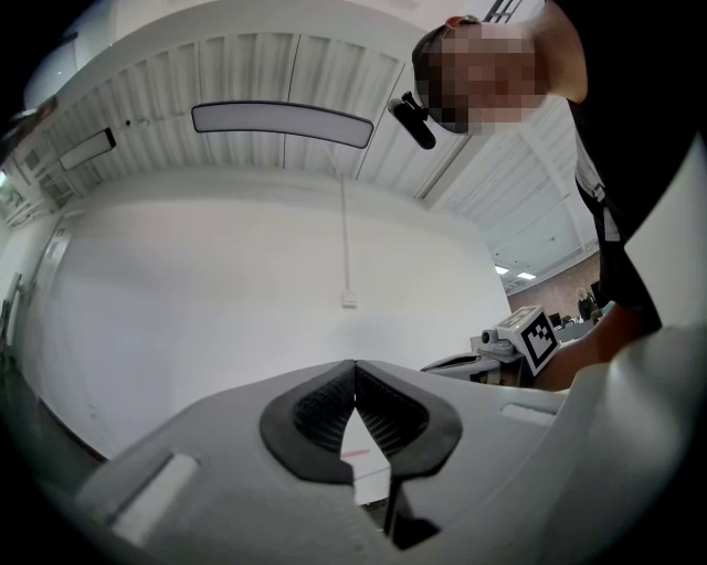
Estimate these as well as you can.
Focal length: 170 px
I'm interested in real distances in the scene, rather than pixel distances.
A straight line from the point at 325,286 to the point at 278,253 would be 39.4 cm long.
Measured from the camera, the point at 213,193 is 110.3 cm away.
The camera sees the point at 482,163 at a depth of 139.9 cm.
The camera sees the point at 278,253 at a depth of 106.9 cm.
The camera sees the point at 325,286 at a depth of 107.1 cm.
The point at 326,288 lies at roughly 106.6 cm from the camera.
Relative to the camera, the point at 327,255 sits at a depth of 117.3 cm.
